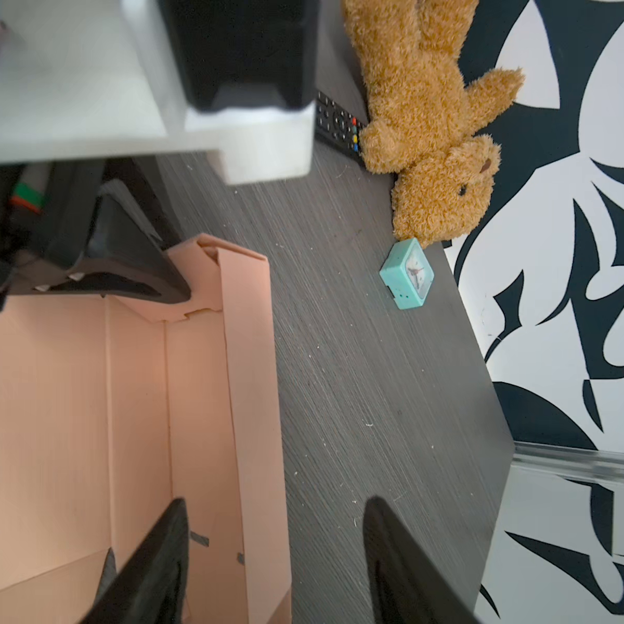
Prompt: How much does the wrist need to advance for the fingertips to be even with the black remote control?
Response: 14.2 inches

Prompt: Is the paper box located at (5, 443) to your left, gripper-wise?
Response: Yes

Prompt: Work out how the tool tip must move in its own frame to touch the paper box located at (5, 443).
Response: Left: 5.5 inches, then down: 1.9 inches, then forward: 2.9 inches

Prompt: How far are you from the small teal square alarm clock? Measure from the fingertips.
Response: 14.1 inches

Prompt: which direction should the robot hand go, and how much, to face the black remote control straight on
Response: Right: 2.7 inches, then up: 3.5 inches

